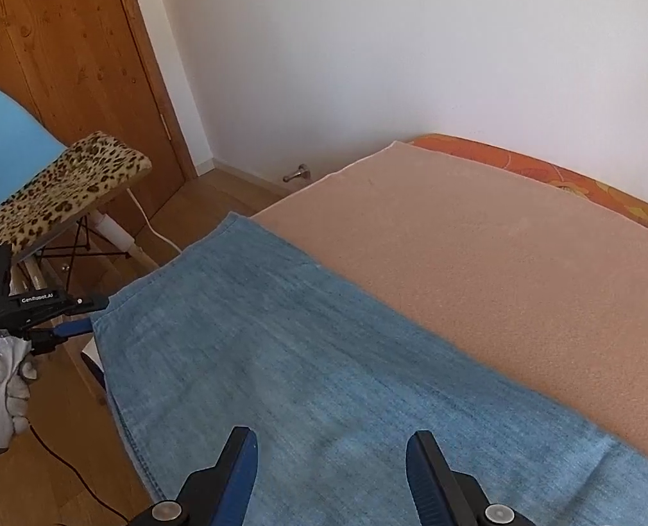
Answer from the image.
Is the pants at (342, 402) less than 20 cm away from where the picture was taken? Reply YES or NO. NO
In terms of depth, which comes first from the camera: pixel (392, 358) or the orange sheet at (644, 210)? Pixel (392, 358)
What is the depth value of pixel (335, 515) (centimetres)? Approx. 18.3 cm
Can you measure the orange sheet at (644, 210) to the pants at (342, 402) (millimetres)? Approx. 446 mm
